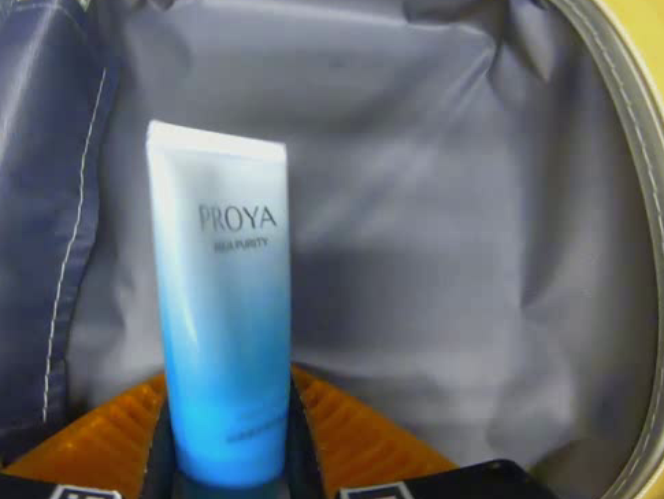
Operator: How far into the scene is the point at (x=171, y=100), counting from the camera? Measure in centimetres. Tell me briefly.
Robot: About 15.7 cm from the camera.
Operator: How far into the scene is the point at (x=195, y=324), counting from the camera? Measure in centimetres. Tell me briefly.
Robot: About 9.1 cm from the camera.
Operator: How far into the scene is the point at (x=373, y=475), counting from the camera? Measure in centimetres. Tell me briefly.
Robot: About 8.7 cm from the camera.
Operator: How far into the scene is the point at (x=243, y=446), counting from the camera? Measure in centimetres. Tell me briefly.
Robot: About 10.0 cm from the camera.
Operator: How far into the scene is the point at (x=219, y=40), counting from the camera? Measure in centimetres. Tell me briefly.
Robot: About 16.6 cm from the camera.
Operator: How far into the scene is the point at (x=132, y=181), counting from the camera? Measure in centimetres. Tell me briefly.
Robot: About 14.5 cm from the camera.
